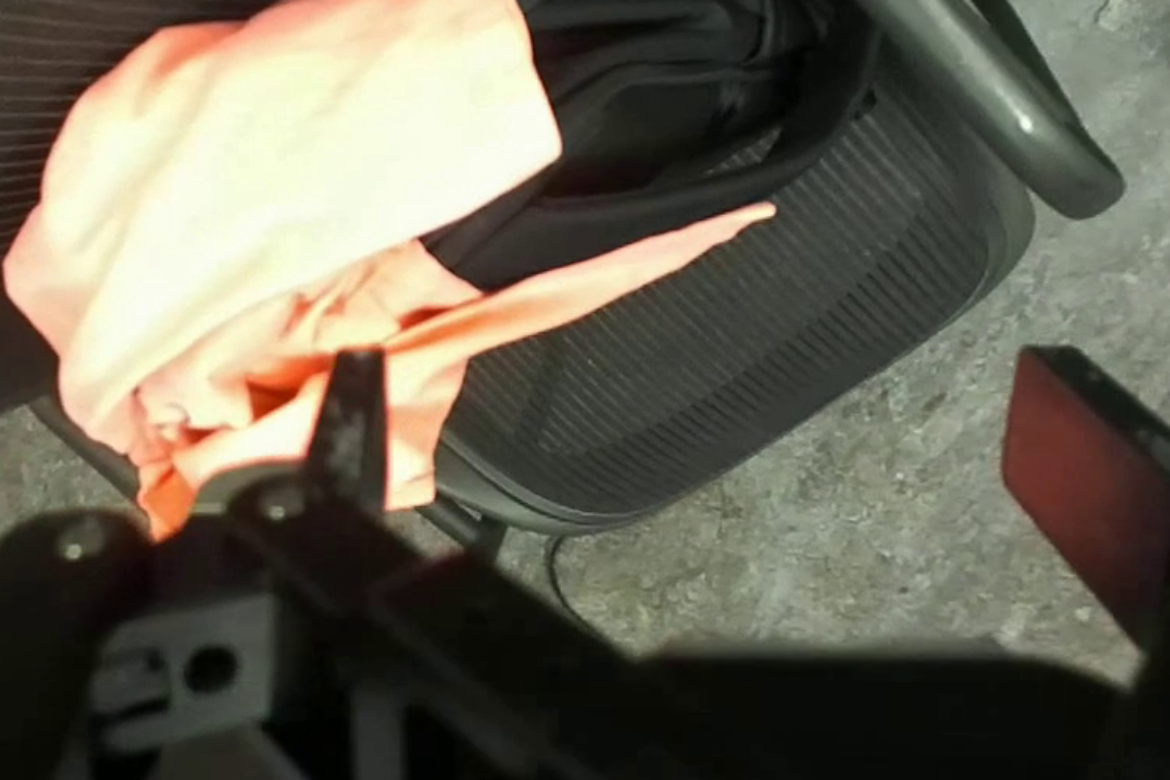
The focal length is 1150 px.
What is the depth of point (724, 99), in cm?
57.6
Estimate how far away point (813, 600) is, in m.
1.577
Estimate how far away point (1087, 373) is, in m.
0.143
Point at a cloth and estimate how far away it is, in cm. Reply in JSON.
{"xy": [298, 135], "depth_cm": 37.3}
